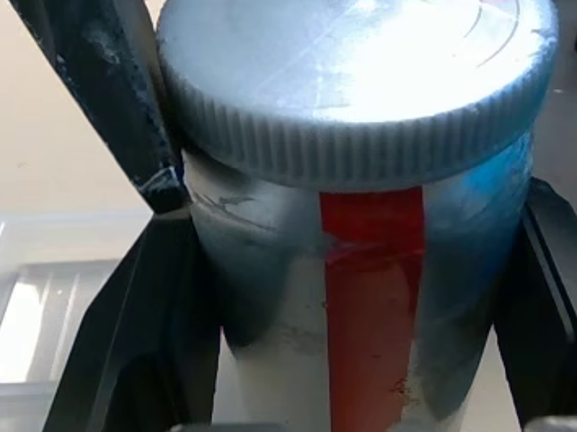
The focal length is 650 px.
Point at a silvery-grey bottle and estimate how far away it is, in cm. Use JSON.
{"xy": [356, 69], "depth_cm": 7.7}
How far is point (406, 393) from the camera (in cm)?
10.4
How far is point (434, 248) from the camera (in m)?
0.084
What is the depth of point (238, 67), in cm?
7.8
